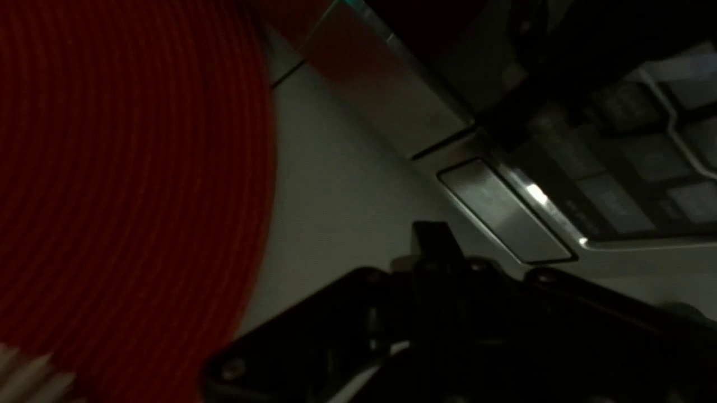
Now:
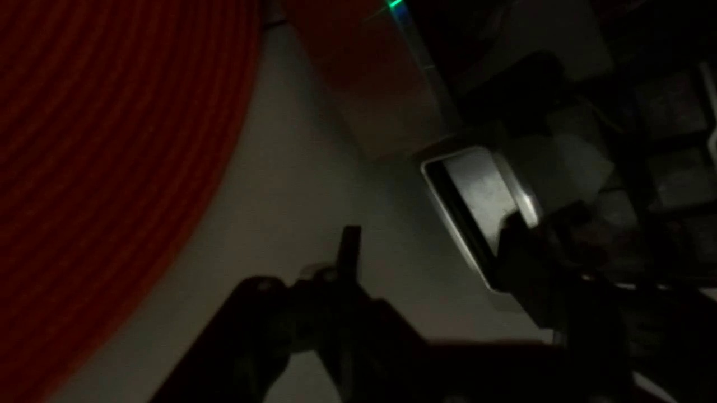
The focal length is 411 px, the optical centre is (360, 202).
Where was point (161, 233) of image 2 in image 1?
[233, 282]
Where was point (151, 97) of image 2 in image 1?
[201, 178]
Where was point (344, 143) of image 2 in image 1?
[364, 162]
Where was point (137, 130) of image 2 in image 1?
[197, 207]
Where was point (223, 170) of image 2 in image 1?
[269, 218]
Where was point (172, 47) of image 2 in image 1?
[206, 131]
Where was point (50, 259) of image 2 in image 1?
[163, 321]
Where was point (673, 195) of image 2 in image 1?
[651, 173]
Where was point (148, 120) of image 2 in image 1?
[203, 196]
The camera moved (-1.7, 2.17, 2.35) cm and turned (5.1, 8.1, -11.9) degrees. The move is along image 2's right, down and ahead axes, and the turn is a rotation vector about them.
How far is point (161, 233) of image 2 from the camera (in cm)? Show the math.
In image 1: (233, 282)
Lens distortion: small
Without the rotation = (233, 282) rotated by (-5.1, -8.1, 11.9) degrees = (144, 290)
Disparity in y = 290 - 233 = 57 px
Pixels from centre = 290 - 202 = 88 px
Depth = (focal length * move down - pixels from centre * move ahead) / disparity = (411 * 2.17 - 88 * 2.35) / 57 = (891.87 - 206.8) / 57 = 685.07 / 57 = 12.0 cm
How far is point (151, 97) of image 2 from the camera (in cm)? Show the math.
In image 1: (201, 178)
Lens distortion: small
Without the rotation = (201, 178) rotated by (-5.1, -8.1, 11.9) degrees = (137, 173)
Disparity in y = 173 - 97 = 76 px
Pixels from centre = 173 - 202 = -29 px
Depth = (focal length * move down - pixels from centre * move ahead) / disparity = (411 * 2.17 - (-29) * 2.35) / 76 = (891.87 - (-68.15)) / 76 = 960.02 / 76 = 12.6 cm
